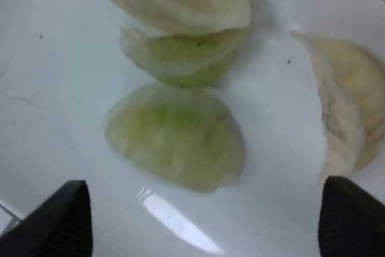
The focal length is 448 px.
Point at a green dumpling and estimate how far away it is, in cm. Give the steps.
Position in the image: (174, 134)
Opposite edges: (110, 111), (245, 156)
Apparent size = sqrt((245 - 110)^2 + (156 - 111)^2) = 142 px
Real size ≈ 6.0 cm
Distance = focal length * real size / apparent size = 448 * 6.0 / 142 = 18.9 cm
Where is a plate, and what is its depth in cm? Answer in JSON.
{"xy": [6, 73], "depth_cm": 19.6}
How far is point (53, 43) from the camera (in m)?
0.19
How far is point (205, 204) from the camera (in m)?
0.20
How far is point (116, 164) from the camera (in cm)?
20.0
